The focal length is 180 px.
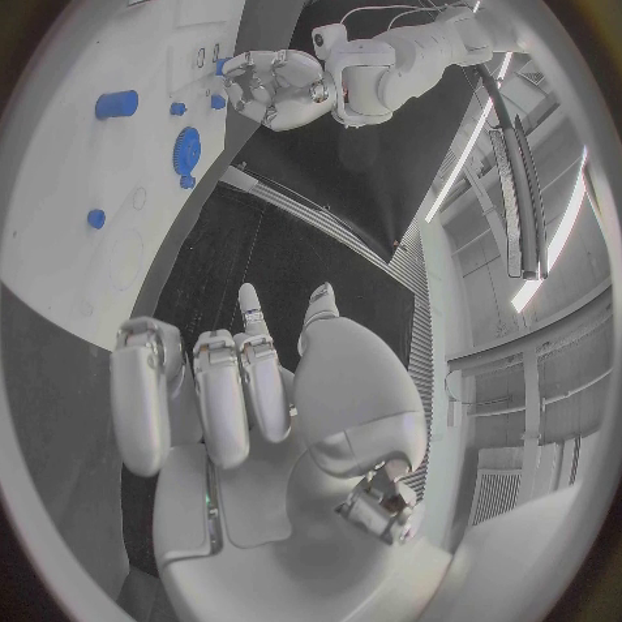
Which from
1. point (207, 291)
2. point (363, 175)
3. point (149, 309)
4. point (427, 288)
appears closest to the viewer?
point (149, 309)

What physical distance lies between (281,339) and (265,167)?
78.4cm

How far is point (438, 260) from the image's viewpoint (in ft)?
6.497

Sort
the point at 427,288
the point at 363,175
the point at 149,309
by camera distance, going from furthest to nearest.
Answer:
the point at 427,288 → the point at 363,175 → the point at 149,309

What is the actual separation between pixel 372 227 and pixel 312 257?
0.540 meters

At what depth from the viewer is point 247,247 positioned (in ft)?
2.637

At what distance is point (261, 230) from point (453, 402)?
231.5 centimetres

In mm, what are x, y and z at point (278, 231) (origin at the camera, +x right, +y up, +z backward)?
(-169, 334, -879)

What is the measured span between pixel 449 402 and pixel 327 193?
2.084 metres

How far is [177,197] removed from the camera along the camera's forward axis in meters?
0.218

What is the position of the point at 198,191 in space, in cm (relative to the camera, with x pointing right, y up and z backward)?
(-22.7, 19.8, -28.5)

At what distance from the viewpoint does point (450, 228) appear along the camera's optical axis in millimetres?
2346

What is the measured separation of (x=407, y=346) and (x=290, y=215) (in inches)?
43.02

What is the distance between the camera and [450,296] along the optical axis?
6.308 feet

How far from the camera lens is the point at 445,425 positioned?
4.712 ft

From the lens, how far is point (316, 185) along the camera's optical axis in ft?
3.173

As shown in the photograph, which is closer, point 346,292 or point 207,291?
point 207,291

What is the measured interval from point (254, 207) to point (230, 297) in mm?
395

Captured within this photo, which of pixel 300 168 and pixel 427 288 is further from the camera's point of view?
pixel 427 288

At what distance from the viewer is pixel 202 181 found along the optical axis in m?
0.286

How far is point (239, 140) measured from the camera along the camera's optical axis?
37.7cm

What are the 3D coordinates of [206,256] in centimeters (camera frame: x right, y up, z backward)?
(-47.5, 20.2, -70.7)

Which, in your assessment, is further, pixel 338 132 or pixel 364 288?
pixel 364 288
